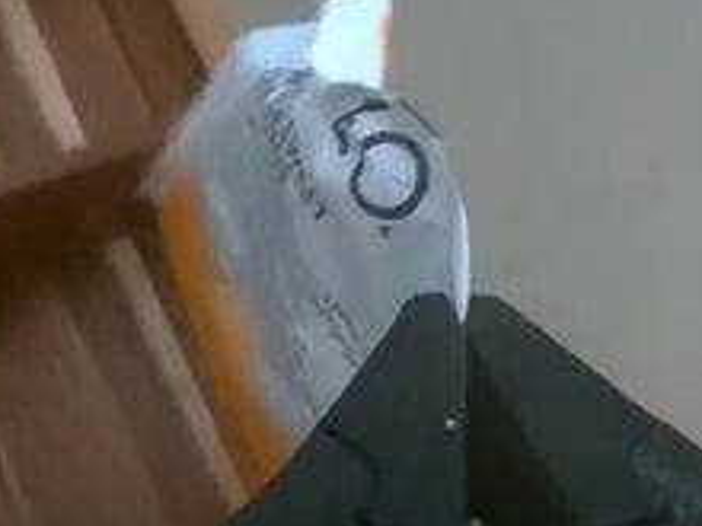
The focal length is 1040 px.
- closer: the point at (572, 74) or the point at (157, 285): The point at (157, 285)
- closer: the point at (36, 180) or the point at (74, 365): The point at (36, 180)
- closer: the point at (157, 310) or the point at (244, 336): The point at (244, 336)
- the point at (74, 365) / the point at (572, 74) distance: 143 millimeters
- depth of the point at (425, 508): 65 millimeters
